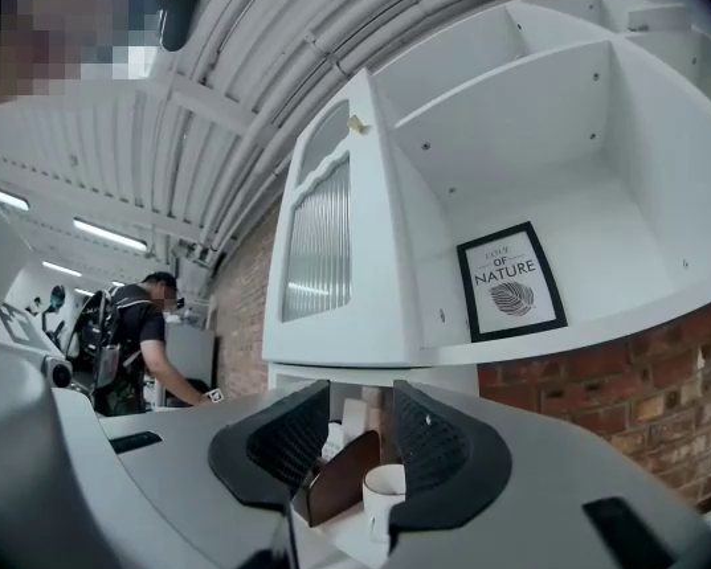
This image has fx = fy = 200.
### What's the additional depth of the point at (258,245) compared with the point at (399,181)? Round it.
138 centimeters.

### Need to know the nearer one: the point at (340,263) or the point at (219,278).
The point at (340,263).

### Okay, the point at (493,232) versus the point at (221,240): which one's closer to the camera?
The point at (493,232).

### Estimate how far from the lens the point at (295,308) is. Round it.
29 centimeters.

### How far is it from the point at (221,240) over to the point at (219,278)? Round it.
107 centimeters.

